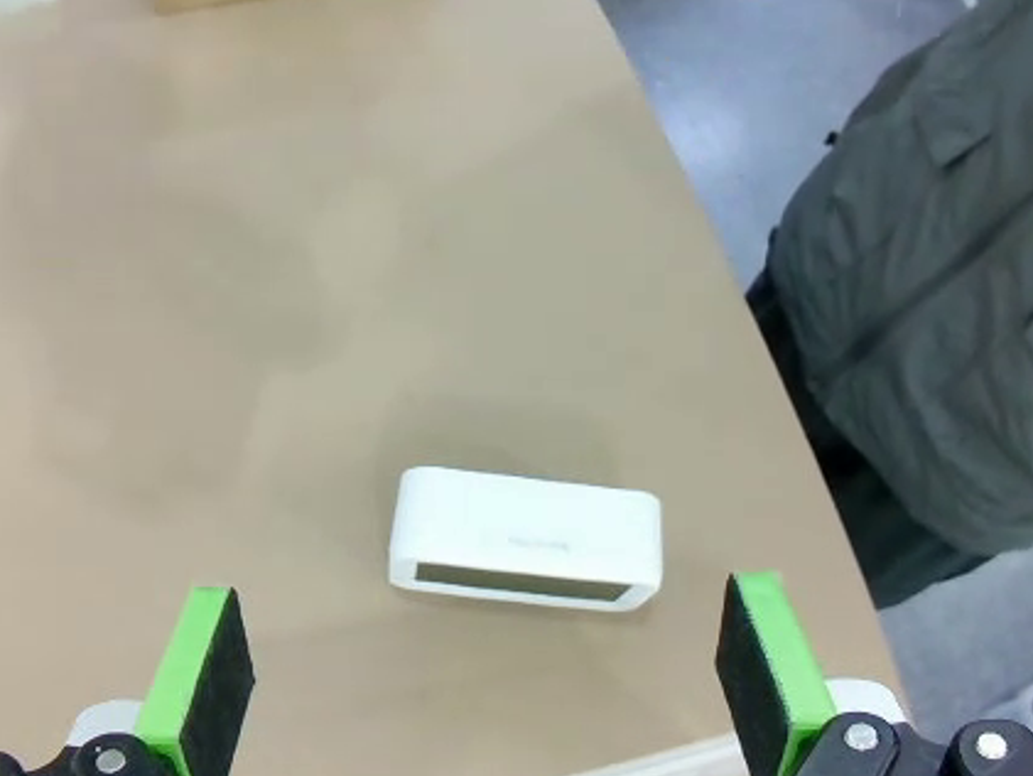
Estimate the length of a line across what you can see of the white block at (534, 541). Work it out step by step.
Physical span ~ 13.3 cm
Edges: (393, 526), (662, 555)
Span in pixels = sqrt((662 - 393)**2 + (555 - 526)**2) = 271 px
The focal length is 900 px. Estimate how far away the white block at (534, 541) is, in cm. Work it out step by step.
Distance = focal length * physical span / span in pixels = 900 * 13.3 / 271 = 44.2 cm
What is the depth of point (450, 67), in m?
0.669
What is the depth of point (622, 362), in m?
0.558
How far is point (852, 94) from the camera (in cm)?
205.9
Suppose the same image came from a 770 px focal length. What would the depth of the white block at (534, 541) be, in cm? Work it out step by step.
Distance = focal length * physical span / span in pixels = 770 * 13.3 / 271 = 37.8 cm
